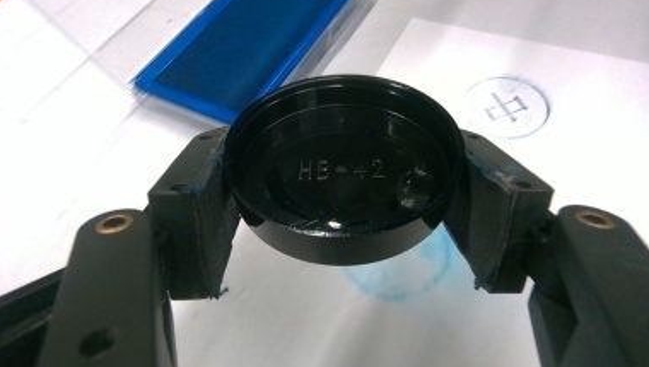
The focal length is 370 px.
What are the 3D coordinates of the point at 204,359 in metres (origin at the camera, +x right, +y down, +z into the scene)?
(-0.047, 0.068, 0.142)

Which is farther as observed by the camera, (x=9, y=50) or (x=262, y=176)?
(x=9, y=50)

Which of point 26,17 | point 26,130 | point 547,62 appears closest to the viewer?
point 547,62

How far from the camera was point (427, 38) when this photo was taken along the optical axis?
21.5 cm

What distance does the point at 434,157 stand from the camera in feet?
0.323

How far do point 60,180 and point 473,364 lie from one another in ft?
0.720

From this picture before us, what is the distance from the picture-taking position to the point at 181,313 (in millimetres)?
152

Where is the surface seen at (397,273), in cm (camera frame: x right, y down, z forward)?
(2.9, 3.6, 14.9)

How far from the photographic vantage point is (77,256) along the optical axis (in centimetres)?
6.2

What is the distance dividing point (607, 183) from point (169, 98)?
21.2 cm

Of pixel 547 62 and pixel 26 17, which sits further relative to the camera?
pixel 26 17

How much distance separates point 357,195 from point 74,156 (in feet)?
0.624

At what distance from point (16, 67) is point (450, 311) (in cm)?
32.7

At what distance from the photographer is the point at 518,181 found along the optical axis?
0.246 ft

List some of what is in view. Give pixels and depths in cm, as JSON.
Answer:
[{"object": "round black cap", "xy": [344, 174], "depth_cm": 9.9}]

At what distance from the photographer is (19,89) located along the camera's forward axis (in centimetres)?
24.7

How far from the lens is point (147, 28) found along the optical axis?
0.862 ft

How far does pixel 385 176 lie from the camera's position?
0.320ft
